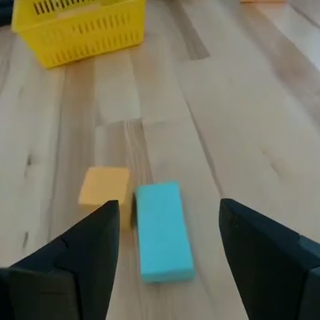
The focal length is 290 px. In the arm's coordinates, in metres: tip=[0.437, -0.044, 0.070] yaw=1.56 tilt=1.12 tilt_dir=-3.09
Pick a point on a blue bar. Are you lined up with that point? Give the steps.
Blue bar: pixel (164, 232)
Spot straight below the gripper: (178, 282)
Gap right in the picture ~ -0.006 m
Gap up in the picture ~ 0.027 m
Picture right, in the arm's axes = (cos(yaw), sin(yaw)) = (cos(1.56), sin(1.56)) = (0.011, 1.000)
Picture up, in the arm's axes = (-sin(yaw), cos(yaw)) = (-1.000, 0.011)
Move = gap right * picture right + gap up * picture up = -0.006 * (0.011, 1.000) + 0.027 * (-1.000, 0.011) = (-0.027, -0.006) m
Goal = tip + move = (0.437, -0.044) + (-0.027, -0.006) = (0.410, -0.050) m
Length of the move = sqrt((-0.027)**2 + (-0.006)**2) = 0.028 m
Lined up (within 0.02 m)? 0.028 >= 0.02, so no
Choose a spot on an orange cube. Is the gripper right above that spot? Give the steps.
Orange cube: pixel (102, 188)
Spot straight below the gripper: (178, 282)
Gap right in the picture ~ -0.042 m
Gap up in the picture ~ 0.052 m
Picture right, in the arm's axes = (cos(yaw), sin(yaw)) = (cos(1.56), sin(1.56)) = (0.011, 1.000)
Picture up, in the arm's axes = (-sin(yaw), cos(yaw)) = (-1.000, 0.011)
Move = gap right * picture right + gap up * picture up = -0.042 * (0.011, 1.000) + 0.052 * (-1.000, 0.011) = (-0.052, -0.041) m
Goal = tip + move = (0.437, -0.044) + (-0.052, -0.041) = (0.385, -0.085) m
Length of the move = sqrt((-0.052)**2 + (-0.041)**2) = 0.066 m
Lined up (within 0.02 m)? 0.066 >= 0.02, so no
